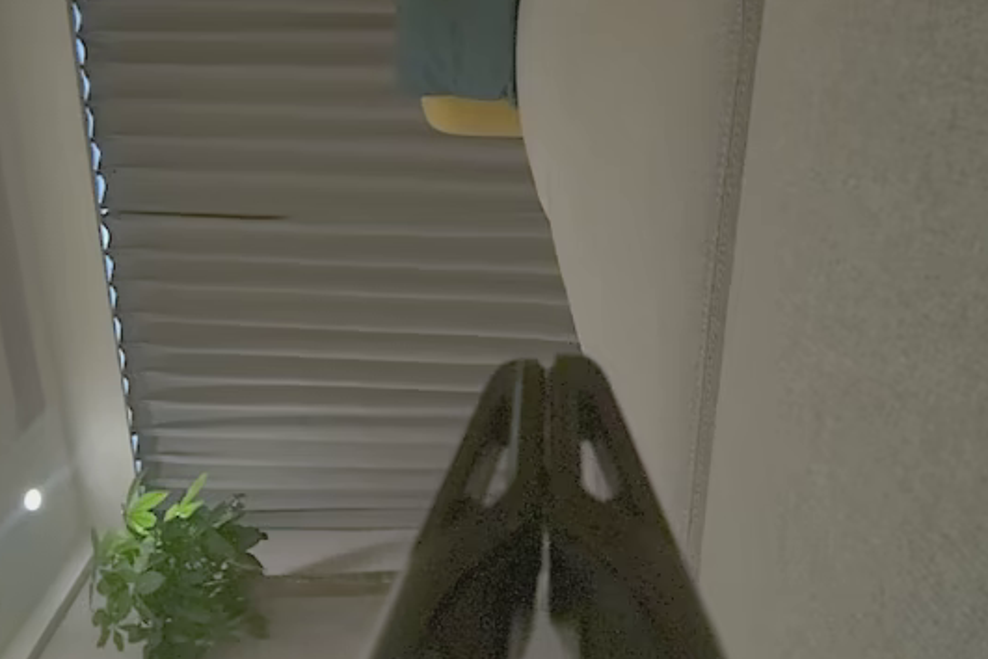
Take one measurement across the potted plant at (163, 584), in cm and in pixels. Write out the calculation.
True size ≈ 73.8 cm
Edge pixels: (99, 633), (246, 523)
Size in pixels = sqrt((246 - 99)^2 + (633 - 523)^2) = 184 px
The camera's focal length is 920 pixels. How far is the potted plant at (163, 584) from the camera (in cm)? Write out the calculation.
Depth = focal length * true size / size in pixels = 920 * 73.8 / 184 = 369.0 cm
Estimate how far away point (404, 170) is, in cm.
387.9
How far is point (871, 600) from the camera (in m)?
0.256
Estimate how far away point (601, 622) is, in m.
0.070
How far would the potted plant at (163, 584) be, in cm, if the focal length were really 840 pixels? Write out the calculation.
Depth = focal length * true size / size in pixels = 840 * 73.8 / 184 = 336.9 cm
